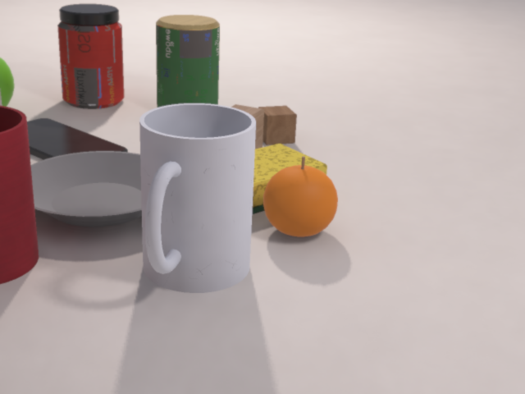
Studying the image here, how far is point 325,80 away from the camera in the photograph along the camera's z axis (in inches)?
41.64

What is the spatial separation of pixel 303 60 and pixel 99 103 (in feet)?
1.324

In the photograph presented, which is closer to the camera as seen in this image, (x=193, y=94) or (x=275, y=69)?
(x=193, y=94)

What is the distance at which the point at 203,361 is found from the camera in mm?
437

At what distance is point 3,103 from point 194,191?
1.421 feet

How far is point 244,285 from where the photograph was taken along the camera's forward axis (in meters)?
0.520

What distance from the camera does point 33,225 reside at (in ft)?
1.713

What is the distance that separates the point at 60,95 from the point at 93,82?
8.6cm

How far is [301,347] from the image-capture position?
454 millimetres

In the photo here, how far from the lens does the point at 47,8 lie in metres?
1.481

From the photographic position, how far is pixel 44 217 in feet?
1.987

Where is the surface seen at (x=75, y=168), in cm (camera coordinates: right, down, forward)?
(-17.1, -2.6, 66.9)

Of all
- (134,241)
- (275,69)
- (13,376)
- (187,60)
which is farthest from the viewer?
(275,69)

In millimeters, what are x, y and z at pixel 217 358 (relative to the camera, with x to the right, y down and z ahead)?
(-27, 97, 440)

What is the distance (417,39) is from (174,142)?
993mm

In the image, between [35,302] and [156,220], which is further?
[35,302]

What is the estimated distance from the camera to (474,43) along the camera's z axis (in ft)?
4.421
